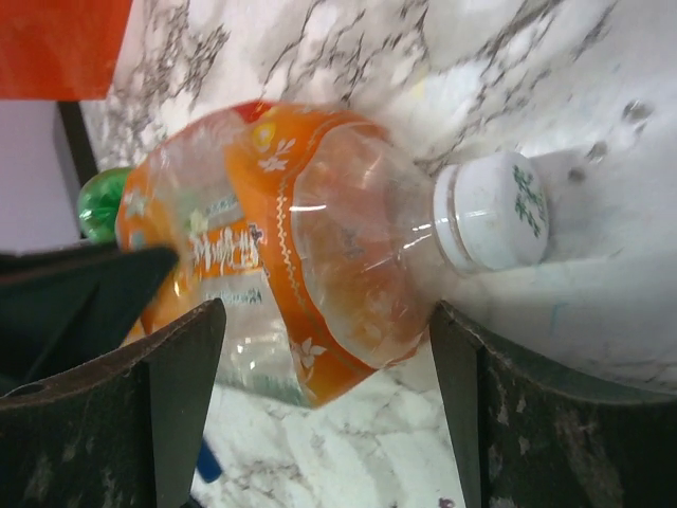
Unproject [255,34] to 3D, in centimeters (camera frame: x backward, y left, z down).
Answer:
(-21.0, 4.4, -11.3)

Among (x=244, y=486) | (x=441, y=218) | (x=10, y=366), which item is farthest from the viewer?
(x=244, y=486)

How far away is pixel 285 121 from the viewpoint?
14.0cm

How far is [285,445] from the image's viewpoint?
0.265m

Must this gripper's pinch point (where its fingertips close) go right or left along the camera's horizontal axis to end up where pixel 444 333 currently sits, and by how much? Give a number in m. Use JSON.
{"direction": "right", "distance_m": 0.038}

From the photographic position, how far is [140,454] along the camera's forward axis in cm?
8.9

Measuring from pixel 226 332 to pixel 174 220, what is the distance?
0.061 metres

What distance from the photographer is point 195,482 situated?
1.429ft

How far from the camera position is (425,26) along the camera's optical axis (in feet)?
0.445

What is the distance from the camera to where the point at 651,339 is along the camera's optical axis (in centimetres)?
10.3

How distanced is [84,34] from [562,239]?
15.82 inches

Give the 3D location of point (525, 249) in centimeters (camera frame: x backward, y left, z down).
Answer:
(-10.8, -4.8, -0.2)

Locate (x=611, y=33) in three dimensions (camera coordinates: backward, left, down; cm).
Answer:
(-9.8, -6.5, -5.4)

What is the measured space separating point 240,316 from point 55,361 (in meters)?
0.095

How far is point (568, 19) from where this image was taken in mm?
104

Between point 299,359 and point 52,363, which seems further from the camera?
point 52,363

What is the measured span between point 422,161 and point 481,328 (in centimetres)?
6.3

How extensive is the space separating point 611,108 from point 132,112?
1.281 feet

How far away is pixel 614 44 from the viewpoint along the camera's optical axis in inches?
3.86

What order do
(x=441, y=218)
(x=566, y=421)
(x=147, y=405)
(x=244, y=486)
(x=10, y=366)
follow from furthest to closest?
1. (x=244, y=486)
2. (x=10, y=366)
3. (x=441, y=218)
4. (x=147, y=405)
5. (x=566, y=421)

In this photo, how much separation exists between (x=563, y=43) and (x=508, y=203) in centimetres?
4.4

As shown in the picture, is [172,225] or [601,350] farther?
[172,225]

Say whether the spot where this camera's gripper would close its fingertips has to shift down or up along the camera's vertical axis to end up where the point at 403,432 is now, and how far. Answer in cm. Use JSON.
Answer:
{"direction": "down", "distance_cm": 5.6}

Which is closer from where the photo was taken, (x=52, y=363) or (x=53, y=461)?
(x=53, y=461)

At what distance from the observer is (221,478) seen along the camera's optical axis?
37.2 centimetres

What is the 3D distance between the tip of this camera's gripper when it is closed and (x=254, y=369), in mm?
34

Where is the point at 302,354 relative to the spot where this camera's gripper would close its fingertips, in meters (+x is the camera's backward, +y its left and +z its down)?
(0.018, 0.007, 0.011)
